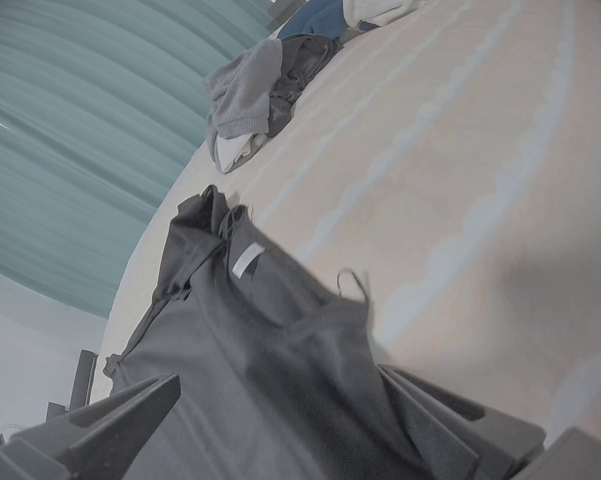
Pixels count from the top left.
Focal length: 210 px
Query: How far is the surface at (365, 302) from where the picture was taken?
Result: 0.105 m.
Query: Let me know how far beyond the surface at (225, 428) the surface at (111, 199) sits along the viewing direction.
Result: 1.129 m.
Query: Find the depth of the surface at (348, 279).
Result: 0.119 m.
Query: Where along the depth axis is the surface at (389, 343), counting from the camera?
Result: 0.088 m.
